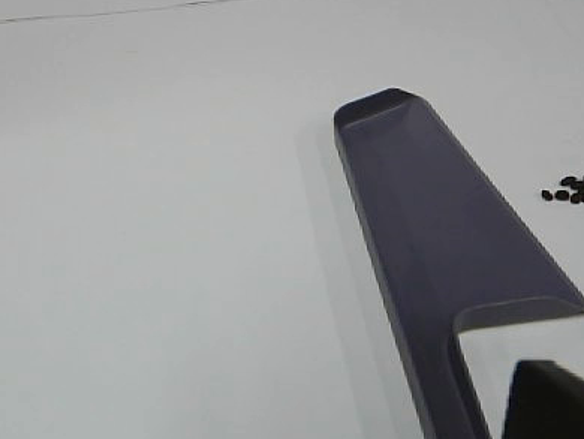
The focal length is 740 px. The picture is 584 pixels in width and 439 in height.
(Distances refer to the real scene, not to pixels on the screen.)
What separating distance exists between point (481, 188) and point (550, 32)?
0.707 feet

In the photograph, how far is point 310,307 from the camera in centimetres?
46.1

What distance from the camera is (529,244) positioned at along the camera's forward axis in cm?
49.2

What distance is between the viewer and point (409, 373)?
0.424 meters

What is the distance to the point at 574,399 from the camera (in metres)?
0.106

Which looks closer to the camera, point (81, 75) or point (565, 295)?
point (565, 295)

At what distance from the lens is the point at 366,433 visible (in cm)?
40.3

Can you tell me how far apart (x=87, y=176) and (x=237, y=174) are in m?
0.115

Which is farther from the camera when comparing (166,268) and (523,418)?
(166,268)

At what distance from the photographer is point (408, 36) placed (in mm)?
669

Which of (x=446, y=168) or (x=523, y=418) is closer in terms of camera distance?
(x=523, y=418)

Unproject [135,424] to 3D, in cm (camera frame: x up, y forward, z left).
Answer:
(-11.5, 40.9, 8.8)

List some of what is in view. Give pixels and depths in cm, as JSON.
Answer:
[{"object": "dustpan", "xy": [438, 259], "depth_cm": 48.3}]

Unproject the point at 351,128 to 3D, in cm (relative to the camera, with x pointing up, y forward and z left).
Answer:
(7.1, 57.7, -4.5)

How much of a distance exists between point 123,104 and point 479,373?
1.180 feet

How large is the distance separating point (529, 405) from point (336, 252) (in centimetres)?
37.8

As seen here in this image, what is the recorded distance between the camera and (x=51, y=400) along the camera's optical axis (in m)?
0.420

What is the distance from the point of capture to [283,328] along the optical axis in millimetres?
451
